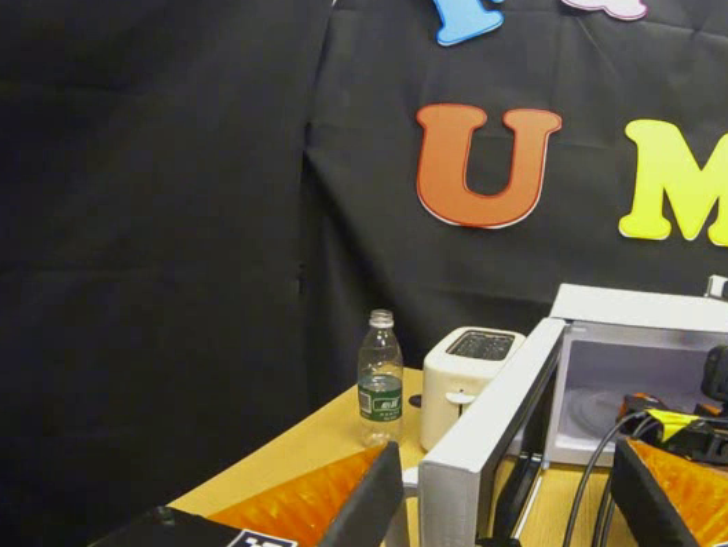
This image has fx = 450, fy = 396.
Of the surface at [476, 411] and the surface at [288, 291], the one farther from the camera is the surface at [288, 291].
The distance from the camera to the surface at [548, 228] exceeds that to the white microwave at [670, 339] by 427mm.
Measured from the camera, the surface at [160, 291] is 754mm away.
